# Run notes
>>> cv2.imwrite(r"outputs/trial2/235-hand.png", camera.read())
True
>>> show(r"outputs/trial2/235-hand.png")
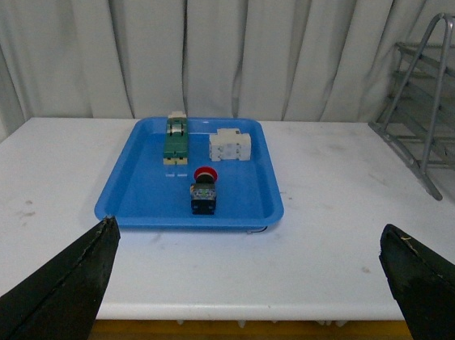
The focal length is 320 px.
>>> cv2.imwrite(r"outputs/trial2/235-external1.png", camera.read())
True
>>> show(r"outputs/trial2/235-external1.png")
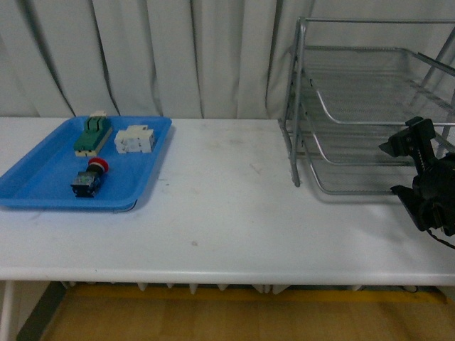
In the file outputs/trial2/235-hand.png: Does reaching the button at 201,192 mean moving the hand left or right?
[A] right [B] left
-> B
